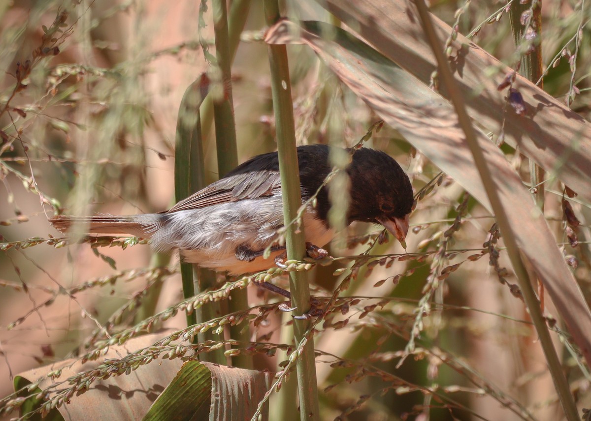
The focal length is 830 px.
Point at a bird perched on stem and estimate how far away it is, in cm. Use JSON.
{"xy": [259, 210], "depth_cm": 24.9}
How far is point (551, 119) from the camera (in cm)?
17.1
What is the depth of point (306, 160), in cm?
25.1
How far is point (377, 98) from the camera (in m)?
0.173
